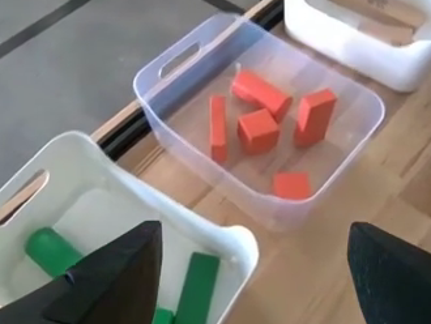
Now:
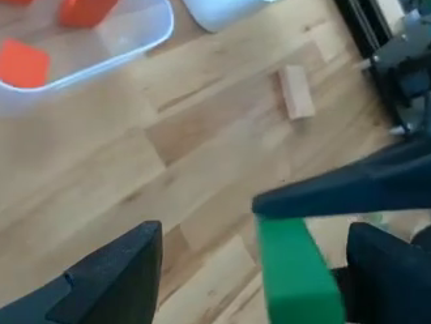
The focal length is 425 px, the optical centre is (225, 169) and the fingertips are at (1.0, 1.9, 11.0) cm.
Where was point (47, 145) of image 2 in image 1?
[331, 237]
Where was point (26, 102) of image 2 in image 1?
[306, 210]
